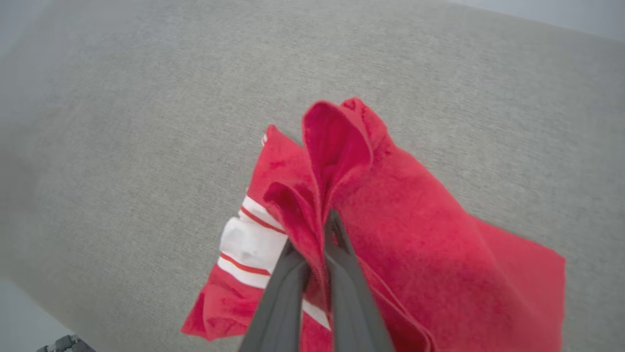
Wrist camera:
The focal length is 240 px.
What's the length of the vector from the surface at (220,210) to the surface at (440,82)? In cm, please. Format: JSON
Answer:
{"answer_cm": 23.3}
If I drew a straight line from the surface at (474,57) to the surface at (226,103), how long would it be? In cm, please. Format: JSON
Answer:
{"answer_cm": 25.2}
Compute the depth of the surface at (226,103) in camera coordinates. In cm, please. Format: JSON
Answer:
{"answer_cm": 24.1}
Check whether the surface at (49,93) lies at a greater depth than the surface at (474,57). Format: JSON
Answer:
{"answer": true}
Need to know the nearer one: the surface at (500,163) or the surface at (440,82). Format: JSON
Answer:
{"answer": "surface at (500,163)"}
What depth would a depth sensor at the camera report for the surface at (543,162)? In cm, please. Format: JSON
Answer:
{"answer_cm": 19.0}
What's the range from the camera to the surface at (220,210)? In cm, please. Format: JSON
Answer:
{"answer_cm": 20.8}
